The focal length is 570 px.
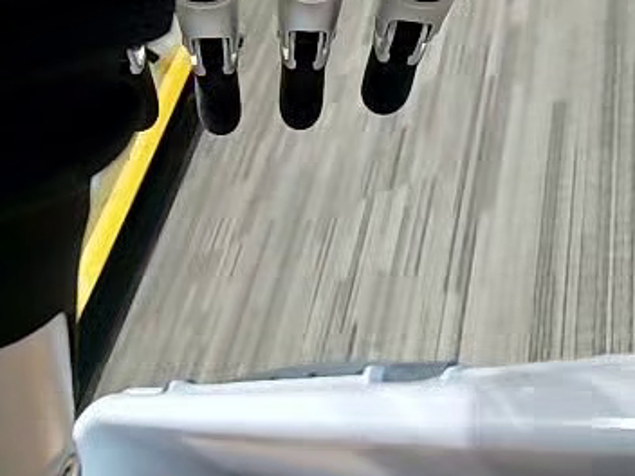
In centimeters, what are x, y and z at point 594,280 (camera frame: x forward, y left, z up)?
(60.0, -27.9, -4.2)

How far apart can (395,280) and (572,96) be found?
327 millimetres

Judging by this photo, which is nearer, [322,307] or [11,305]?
[11,305]

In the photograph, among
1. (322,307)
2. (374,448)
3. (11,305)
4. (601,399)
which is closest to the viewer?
(11,305)

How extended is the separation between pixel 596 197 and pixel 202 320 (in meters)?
0.826

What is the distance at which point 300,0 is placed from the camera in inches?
5.55

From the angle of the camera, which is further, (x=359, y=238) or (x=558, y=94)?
(x=359, y=238)

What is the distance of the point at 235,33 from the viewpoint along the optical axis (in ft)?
0.513

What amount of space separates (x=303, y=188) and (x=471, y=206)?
43.0 centimetres

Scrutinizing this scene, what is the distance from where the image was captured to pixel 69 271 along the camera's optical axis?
6.4cm

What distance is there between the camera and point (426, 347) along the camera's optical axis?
0.728m

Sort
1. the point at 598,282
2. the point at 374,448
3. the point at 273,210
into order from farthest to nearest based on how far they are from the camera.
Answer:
the point at 273,210 → the point at 598,282 → the point at 374,448

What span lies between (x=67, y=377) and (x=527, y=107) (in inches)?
31.22

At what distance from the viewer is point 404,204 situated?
87.2 centimetres

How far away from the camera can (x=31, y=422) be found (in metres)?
0.068

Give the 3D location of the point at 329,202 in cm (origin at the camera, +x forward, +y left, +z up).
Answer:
(103.2, -2.1, 6.4)

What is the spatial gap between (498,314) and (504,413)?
563 mm

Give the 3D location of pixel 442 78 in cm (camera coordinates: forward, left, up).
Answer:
(93.6, -20.4, 26.2)

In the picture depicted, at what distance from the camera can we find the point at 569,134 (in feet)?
2.321

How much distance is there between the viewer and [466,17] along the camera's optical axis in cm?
95.6

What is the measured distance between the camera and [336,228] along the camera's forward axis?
982 mm

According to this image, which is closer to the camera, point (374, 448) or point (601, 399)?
point (601, 399)

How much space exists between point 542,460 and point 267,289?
0.949 metres
